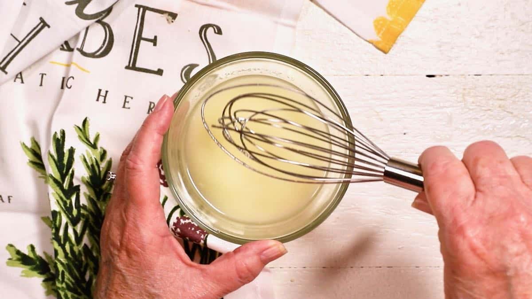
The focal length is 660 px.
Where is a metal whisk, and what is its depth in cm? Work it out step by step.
Position in the image: (303, 140)
Edge pixels: (202, 106), (423, 180)
Apparent size = √((423 − 202)² + (180 − 106)²) = 233 px
Physical size ≈ 15.2 cm
Depth = focal length × physical size / apparent size = 660 × 15.2 / 233 = 43.1 cm
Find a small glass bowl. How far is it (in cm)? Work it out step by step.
Position in the image: (176, 141)
Edge pixels: (244, 243), (250, 53)
Apparent size = √((250 − 244)² + (243 − 53)²) = 190 px
Physical size ≈ 12.7 cm
Depth = focal length × physical size / apparent size = 660 × 12.7 / 190 = 44.1 cm
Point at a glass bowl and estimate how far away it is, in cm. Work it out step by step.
Position in the image: (231, 180)
Edge pixels: (231, 55), (253, 238)
Apparent size = √((253 − 231)² + (238 − 55)²) = 184 px
Physical size ≈ 12.3 cm
Depth = focal length × physical size / apparent size = 660 × 12.3 / 184 = 44.1 cm
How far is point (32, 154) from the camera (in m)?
0.489
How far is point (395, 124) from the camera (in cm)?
49.4
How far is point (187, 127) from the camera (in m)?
0.451
